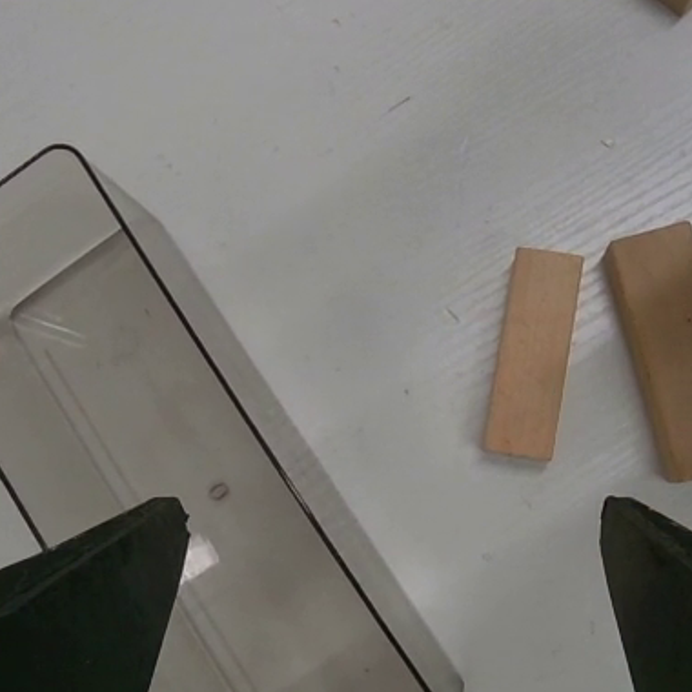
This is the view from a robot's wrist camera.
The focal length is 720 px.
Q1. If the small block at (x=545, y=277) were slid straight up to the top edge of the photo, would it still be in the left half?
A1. no

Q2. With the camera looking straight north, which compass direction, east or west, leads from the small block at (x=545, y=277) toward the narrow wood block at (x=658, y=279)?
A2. east

